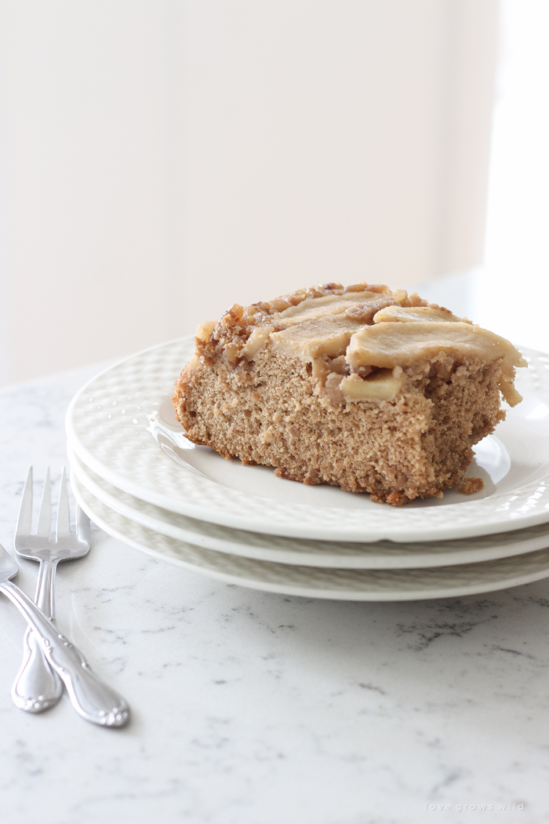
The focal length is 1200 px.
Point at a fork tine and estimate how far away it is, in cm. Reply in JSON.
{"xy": [45, 510], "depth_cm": 46.8}
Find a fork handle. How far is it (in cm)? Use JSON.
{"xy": [34, 661], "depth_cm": 38.5}
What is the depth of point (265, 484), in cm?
49.1
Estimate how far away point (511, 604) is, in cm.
42.2
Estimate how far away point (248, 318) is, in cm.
50.8
